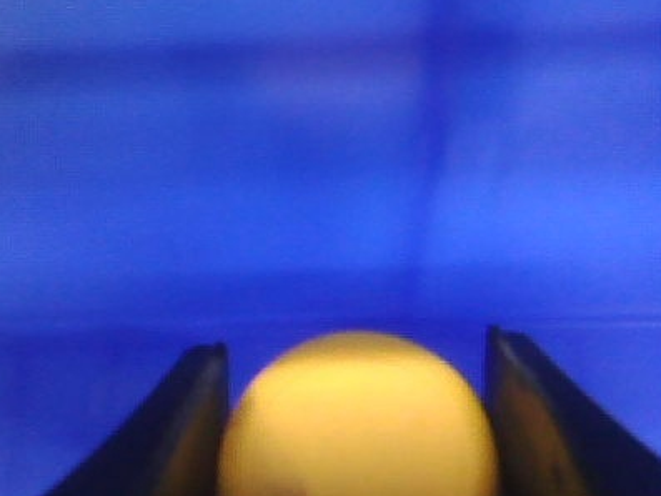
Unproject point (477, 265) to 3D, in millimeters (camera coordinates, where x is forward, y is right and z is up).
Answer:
(137, 25, -3)

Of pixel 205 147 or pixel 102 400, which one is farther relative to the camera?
pixel 102 400

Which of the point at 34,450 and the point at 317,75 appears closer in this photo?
the point at 317,75

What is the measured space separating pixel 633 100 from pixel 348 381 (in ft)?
0.157

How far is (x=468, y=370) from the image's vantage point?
183mm

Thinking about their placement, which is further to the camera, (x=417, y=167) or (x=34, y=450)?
(x=34, y=450)

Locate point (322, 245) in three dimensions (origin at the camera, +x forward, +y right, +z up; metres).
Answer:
(0.125, -0.001, 0.000)

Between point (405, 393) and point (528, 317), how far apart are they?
0.074 meters

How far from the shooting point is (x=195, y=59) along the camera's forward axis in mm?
76

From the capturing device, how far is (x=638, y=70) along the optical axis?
3.12 inches

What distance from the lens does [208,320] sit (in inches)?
6.45

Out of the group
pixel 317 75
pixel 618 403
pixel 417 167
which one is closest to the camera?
pixel 317 75

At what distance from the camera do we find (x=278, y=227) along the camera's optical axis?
11.8 cm

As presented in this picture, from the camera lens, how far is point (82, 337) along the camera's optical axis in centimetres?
18.0

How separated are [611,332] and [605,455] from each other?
0.343 ft

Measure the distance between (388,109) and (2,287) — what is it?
0.285ft

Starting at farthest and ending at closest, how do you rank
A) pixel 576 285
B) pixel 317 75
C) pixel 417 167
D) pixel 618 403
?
pixel 618 403 → pixel 576 285 → pixel 417 167 → pixel 317 75

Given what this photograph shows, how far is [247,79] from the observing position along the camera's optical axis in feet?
0.259

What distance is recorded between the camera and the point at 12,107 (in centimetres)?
8.4

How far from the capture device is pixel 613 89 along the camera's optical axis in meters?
0.082

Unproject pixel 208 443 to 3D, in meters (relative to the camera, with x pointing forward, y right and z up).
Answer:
(0.101, -0.014, -0.023)

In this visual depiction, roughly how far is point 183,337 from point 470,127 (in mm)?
103

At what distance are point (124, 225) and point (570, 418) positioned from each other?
6.4 centimetres
